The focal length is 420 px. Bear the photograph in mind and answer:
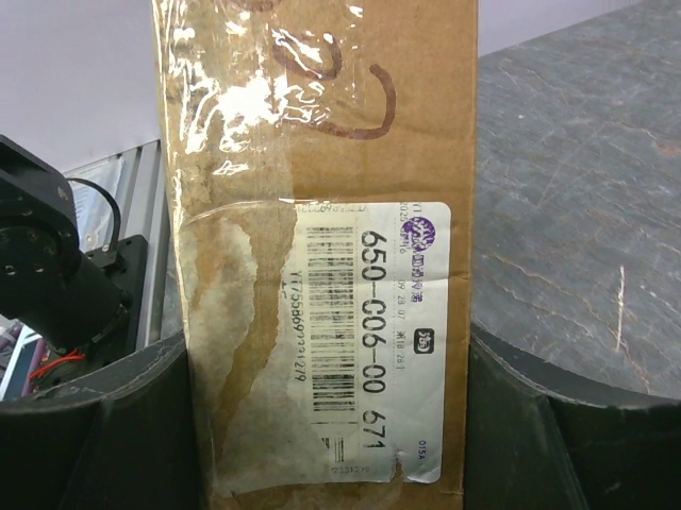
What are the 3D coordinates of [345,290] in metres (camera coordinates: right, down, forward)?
(0.002, 0.008, 0.096)

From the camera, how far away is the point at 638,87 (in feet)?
1.316

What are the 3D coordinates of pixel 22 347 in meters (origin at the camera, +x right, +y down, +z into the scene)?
(-0.275, 0.080, 0.358)

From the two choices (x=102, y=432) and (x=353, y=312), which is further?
(x=353, y=312)

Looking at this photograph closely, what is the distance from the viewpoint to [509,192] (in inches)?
13.61

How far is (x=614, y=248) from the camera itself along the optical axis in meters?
0.285

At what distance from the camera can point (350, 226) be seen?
9.3 centimetres

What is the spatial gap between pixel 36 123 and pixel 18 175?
0.350 metres

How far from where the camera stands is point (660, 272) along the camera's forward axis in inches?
10.44

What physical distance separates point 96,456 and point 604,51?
0.579m

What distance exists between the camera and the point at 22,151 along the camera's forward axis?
0.902ft

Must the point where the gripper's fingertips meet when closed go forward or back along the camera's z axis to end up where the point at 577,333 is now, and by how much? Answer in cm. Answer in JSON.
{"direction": "forward", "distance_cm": 10.3}

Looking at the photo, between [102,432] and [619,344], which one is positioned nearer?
[102,432]

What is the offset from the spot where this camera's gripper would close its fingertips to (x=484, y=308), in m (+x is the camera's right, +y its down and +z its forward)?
(0.100, 0.015, 0.129)

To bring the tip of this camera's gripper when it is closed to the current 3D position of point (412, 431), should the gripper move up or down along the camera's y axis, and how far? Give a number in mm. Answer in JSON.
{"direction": "down", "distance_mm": 23}

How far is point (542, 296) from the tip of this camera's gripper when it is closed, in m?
0.185

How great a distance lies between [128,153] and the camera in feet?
1.861

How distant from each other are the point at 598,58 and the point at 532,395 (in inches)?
20.20

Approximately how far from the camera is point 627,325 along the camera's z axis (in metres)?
0.247

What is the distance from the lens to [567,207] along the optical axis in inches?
12.59

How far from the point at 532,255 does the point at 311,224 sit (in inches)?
9.88

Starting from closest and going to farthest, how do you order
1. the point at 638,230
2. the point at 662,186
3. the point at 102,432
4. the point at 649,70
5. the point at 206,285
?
the point at 102,432 → the point at 206,285 → the point at 638,230 → the point at 662,186 → the point at 649,70

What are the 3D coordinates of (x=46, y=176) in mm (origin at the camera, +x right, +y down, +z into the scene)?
(-197, -54, 278)

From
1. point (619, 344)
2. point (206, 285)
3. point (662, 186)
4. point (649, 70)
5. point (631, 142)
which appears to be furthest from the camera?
point (649, 70)

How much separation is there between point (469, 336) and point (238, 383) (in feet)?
0.196

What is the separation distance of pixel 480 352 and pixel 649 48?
0.517 meters

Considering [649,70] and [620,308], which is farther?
[649,70]
